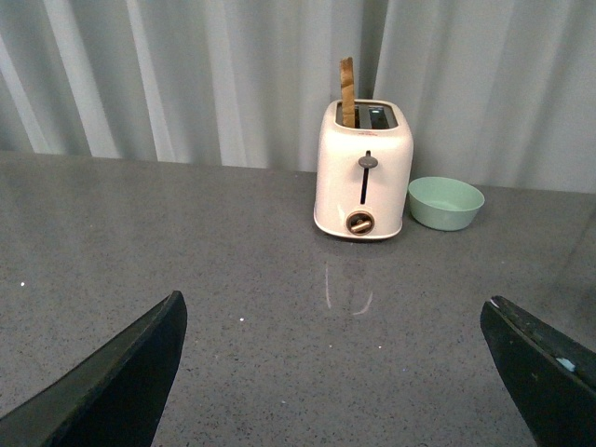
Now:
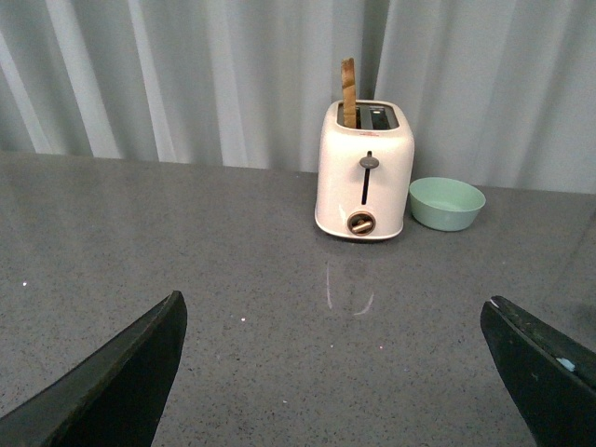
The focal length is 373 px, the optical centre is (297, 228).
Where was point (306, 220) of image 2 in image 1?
[305, 219]
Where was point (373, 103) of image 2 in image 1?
[372, 103]
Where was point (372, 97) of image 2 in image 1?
[370, 96]
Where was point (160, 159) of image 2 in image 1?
[159, 159]
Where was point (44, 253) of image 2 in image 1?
[42, 253]
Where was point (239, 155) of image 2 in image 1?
[238, 155]
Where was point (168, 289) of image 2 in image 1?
[166, 289]
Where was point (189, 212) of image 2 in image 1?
[188, 212]
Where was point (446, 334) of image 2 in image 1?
[445, 334]
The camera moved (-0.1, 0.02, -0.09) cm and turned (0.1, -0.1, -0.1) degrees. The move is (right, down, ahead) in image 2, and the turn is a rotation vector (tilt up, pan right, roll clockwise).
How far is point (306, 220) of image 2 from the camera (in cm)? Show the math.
In image 1: (305, 219)
Lens distortion: small
With the camera's turn undone = (305, 219) rotated by (-0.1, 0.1, 0.1) degrees = (306, 220)
Shift in x = 306 − 306 = 0 px, too small to triangulate
Depth by eye ≈ 61.6 cm
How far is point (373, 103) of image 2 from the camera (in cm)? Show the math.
In image 1: (372, 103)
Lens distortion: small
With the camera's turn undone = (372, 103) rotated by (-0.1, 0.1, 0.1) degrees = (373, 104)
Shift in y = 104 − 103 = 1 px, too small to triangulate
Depth by eye ≈ 65.6 cm
